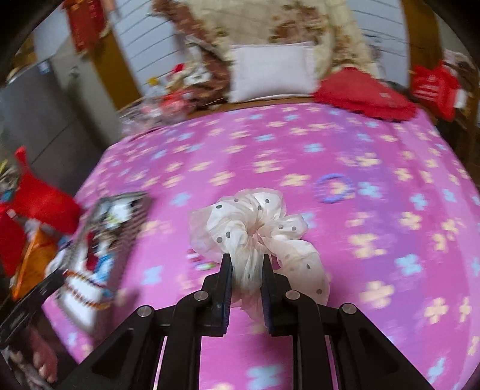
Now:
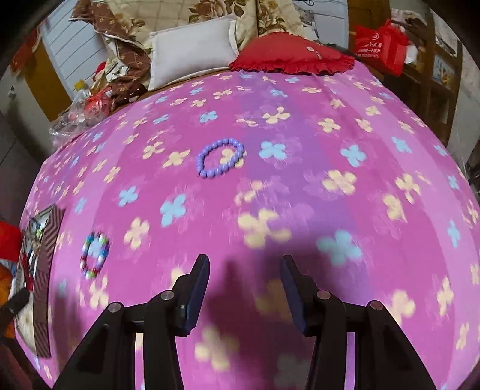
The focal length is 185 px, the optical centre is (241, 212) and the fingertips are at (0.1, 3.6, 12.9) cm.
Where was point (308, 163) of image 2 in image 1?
[392, 204]
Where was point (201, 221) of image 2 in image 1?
[328, 235]
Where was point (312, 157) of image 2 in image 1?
[394, 199]
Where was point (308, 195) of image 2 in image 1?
[393, 227]
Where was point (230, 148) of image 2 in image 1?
[340, 182]
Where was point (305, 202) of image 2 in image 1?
[391, 232]
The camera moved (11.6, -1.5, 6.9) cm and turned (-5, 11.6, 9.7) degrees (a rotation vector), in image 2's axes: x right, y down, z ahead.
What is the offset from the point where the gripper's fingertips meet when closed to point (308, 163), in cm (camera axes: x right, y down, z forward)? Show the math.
In image 1: (392, 204)
Lens distortion: too large to triangulate
Estimated depth ≈ 21.2 cm
Right of the camera ≈ 8.2 cm
Down from the camera ≈ -6.0 cm
From the fingertips = (right, down, depth) − fingertips = (8.2, -6.0, 21.2) − (0.1, 3.6, 12.9) = (8.1, -9.6, 8.3) cm
Between the fingers? no
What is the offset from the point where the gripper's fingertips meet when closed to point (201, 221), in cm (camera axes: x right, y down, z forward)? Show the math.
In image 1: (328, 235)
Lens distortion: too large to triangulate
Estimated depth ≈ 19.6 cm
Right of the camera ≈ -4.4 cm
Down from the camera ≈ 1.0 cm
From the fingertips = (right, down, depth) − fingertips = (-4.4, 1.0, 19.6) − (0.1, 3.6, 12.9) = (-4.5, -2.6, 6.7) cm
Between the fingers? no
